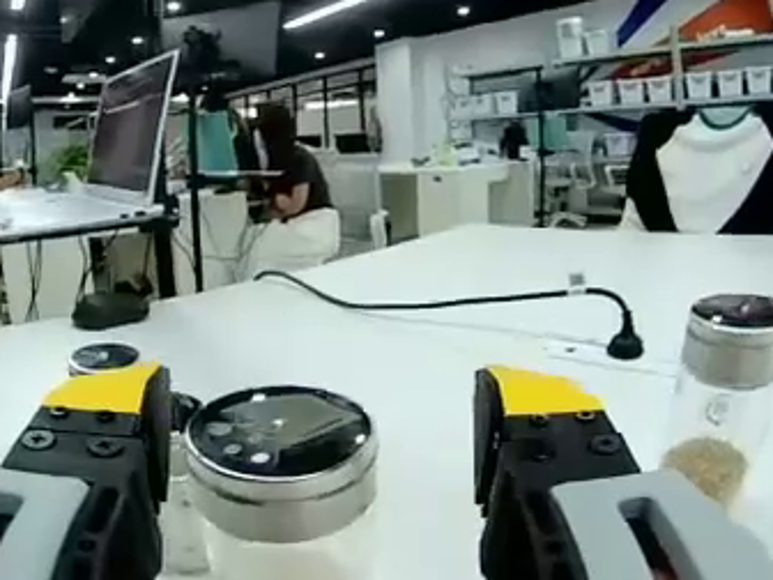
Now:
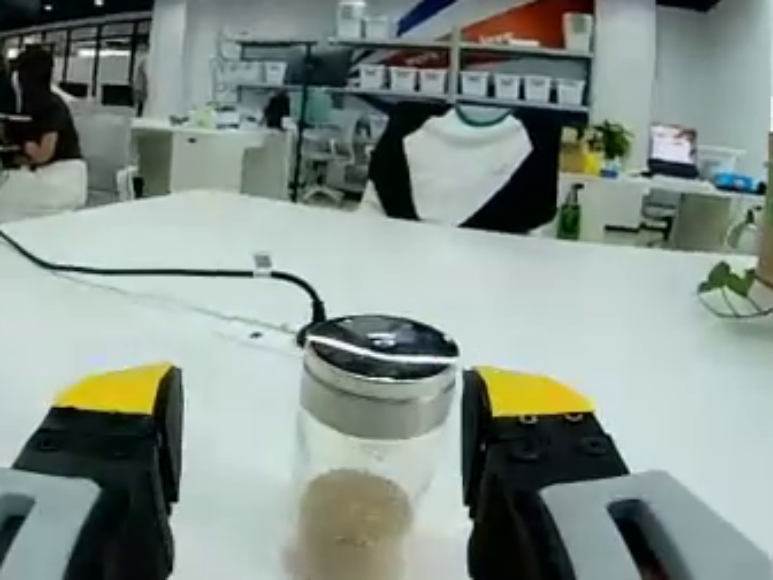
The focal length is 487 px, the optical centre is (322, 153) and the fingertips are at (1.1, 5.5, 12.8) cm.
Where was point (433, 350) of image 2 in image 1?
out of view
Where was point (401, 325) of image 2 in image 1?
[749, 299]
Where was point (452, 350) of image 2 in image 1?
out of view
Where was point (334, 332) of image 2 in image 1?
[709, 310]
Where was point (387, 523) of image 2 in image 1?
[728, 482]
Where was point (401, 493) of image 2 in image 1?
[735, 452]
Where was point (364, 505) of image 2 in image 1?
[709, 467]
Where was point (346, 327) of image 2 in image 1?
[715, 305]
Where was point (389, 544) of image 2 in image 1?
[728, 504]
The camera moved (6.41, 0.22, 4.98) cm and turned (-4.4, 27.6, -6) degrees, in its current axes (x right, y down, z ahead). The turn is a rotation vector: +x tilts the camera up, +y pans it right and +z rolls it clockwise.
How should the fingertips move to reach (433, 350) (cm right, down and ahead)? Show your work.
Same point in image 1: out of view, so can't triangulate
Depth ≈ 15.1 cm
Right of the camera ≈ 3.7 cm
Down from the camera ≈ 6.6 cm
Offset = (right, down, depth) − fingertips = (3.7, 6.6, 15.1) − (1.1, 5.5, 12.8) = (2.6, 1.1, 2.3) cm
Between the fingers? no
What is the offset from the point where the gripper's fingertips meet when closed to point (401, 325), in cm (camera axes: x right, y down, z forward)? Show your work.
Same point in image 1: (749, 299)
Lens distortion: too large to triangulate
Depth ≈ 17.0 cm
Right of the camera ≈ 2.9 cm
Down from the camera ≈ 6.3 cm
Offset = (right, down, depth) − fingertips = (2.9, 6.3, 17.0) − (1.1, 5.5, 12.8) = (1.8, 0.8, 4.2) cm
Between the fingers? no
